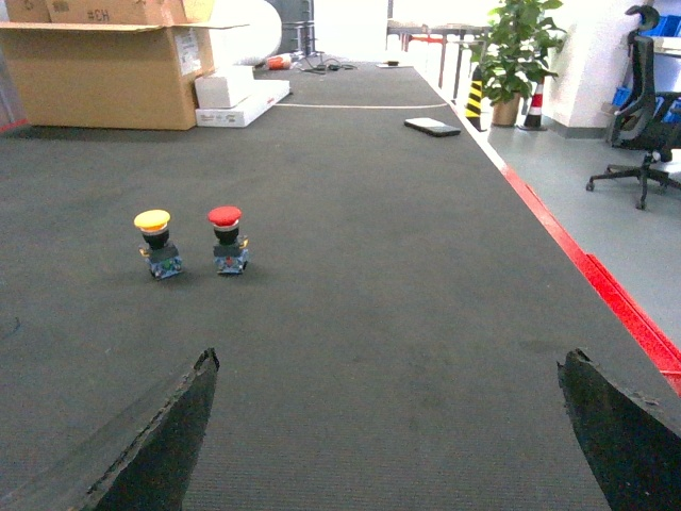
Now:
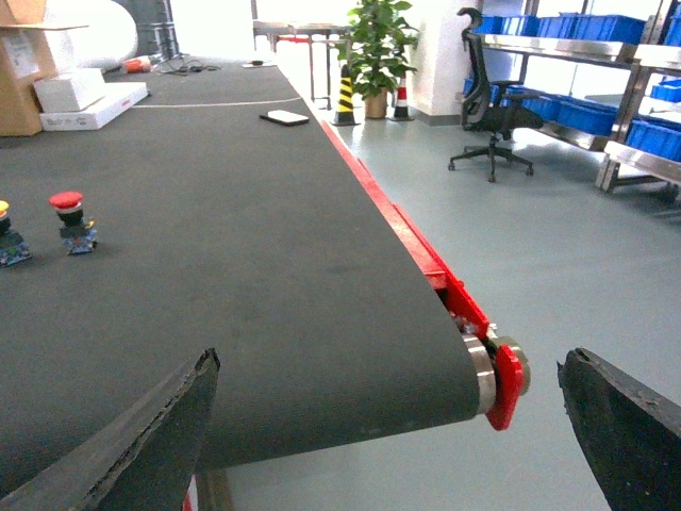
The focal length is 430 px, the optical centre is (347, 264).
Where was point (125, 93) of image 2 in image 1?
[270, 91]
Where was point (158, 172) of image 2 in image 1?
[304, 181]
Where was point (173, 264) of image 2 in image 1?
[330, 304]
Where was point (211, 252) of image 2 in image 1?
[371, 294]
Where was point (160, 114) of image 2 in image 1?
[302, 114]
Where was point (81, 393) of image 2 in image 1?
[233, 481]
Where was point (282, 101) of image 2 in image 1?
[425, 107]
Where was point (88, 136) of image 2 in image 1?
[236, 134]
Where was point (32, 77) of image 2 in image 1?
[194, 73]
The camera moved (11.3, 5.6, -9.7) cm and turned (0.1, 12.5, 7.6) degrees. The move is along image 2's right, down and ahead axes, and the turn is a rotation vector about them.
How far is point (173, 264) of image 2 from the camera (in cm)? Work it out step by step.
Match in image 1: (330, 304)
Lens distortion: small
Corrected for the turn = (330, 304) rotated by (-0.1, -12.5, -7.6) degrees = (240, 314)
Parallax in x = 240 - 173 = 67 px
Pixels from centre = 240 - 347 = -107 px
Depth = (focal length * move right - pixels from centre * move ahead) / parallax = (430 * 11.3 - (-107) * (-9.7)) / 67 = (4859 - 1037.9) / 67 = 3821.1 / 67 = 57.0 cm
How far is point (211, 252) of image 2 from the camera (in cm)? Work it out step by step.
Match in image 1: (371, 294)
Lens distortion: small
Corrected for the turn = (371, 294) rotated by (-0.1, -12.5, -7.6) degrees = (281, 298)
Parallax in x = 281 - 211 = 70 px
Pixels from centre = 281 - 347 = -66 px
Depth = (focal length * move right - pixels from centre * move ahead) / parallax = (430 * 11.3 - (-66) * (-9.7)) / 70 = (4859 - 640.2) / 70 = 4218.8 / 70 = 60.3 cm
